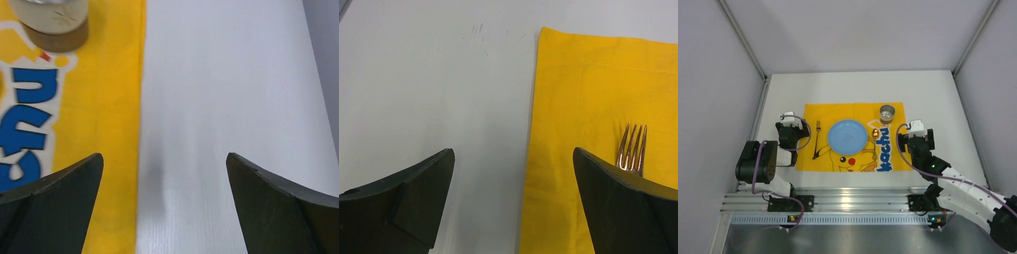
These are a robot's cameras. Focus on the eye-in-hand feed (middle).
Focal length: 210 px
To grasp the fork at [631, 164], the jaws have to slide right.
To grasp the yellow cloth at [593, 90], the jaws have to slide right.
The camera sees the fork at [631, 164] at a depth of 17.9 centimetres.
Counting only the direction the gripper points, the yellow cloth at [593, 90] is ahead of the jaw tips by 8.4 centimetres.
